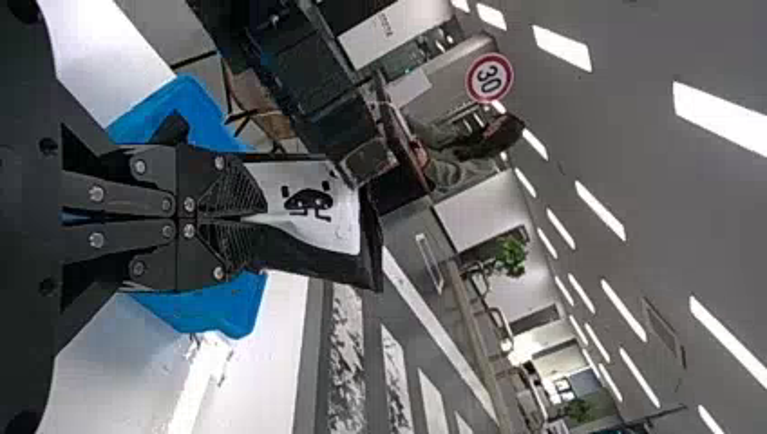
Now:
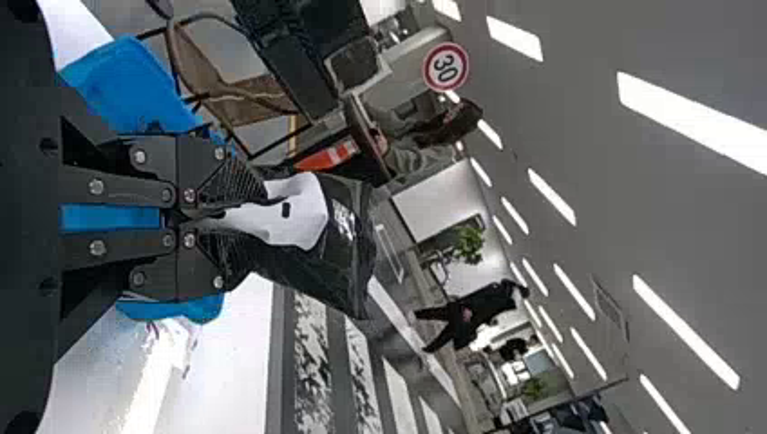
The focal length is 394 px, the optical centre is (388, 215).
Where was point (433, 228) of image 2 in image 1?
[474, 239]
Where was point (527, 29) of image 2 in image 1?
[575, 39]
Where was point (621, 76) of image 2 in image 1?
[678, 87]
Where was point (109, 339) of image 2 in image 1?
[155, 349]
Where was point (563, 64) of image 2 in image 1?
[614, 74]
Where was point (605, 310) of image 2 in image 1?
[657, 331]
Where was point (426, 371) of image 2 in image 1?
[462, 384]
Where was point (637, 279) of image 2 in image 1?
[694, 301]
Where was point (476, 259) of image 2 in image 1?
[519, 272]
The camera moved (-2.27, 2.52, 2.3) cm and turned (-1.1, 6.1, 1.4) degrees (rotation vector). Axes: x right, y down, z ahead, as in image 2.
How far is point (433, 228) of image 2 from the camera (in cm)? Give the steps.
In image 1: (474, 239)
Lens distortion: small
Corrected for the turn = (474, 239) rotated by (1.1, -6.1, -1.4) degrees = (431, 229)
Parallax in x = 431 - 433 = -2 px, too small to triangulate
Depth by eye ≈ 795.0 cm
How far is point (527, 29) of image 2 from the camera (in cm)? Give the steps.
In image 1: (575, 39)
Lens distortion: small
Corrected for the turn = (575, 39) rotated by (1.1, -6.1, -1.4) degrees = (523, 34)
Parallax in y = 34 - 29 = 5 px, too small to triangulate
Depth by eye ≈ 381.6 cm
